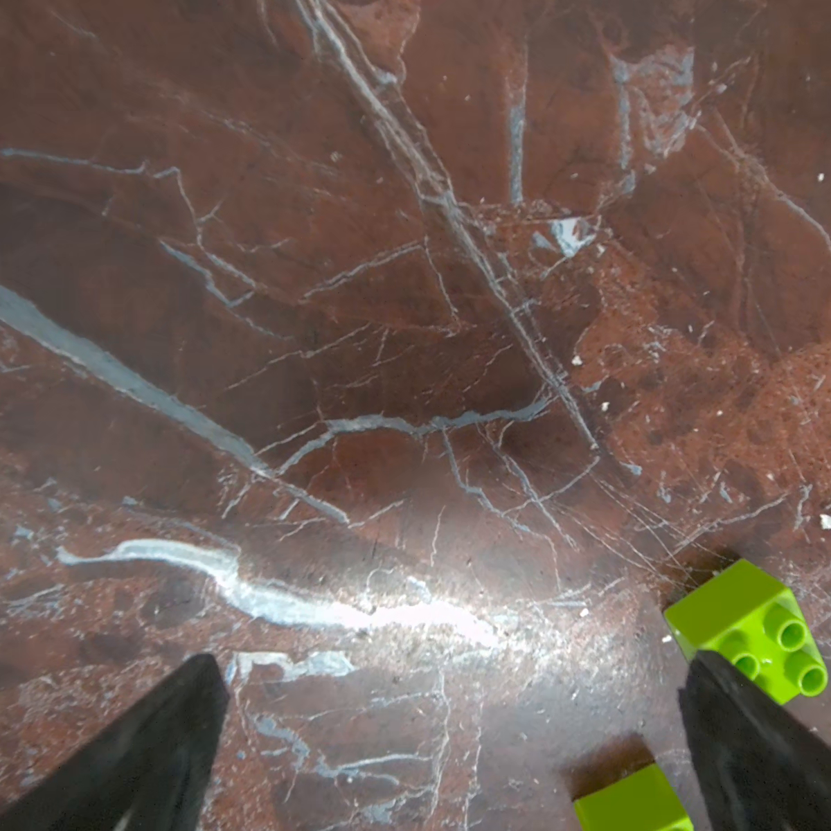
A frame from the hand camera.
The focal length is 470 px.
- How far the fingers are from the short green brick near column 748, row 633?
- 9.4 cm
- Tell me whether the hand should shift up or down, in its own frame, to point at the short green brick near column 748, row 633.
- down
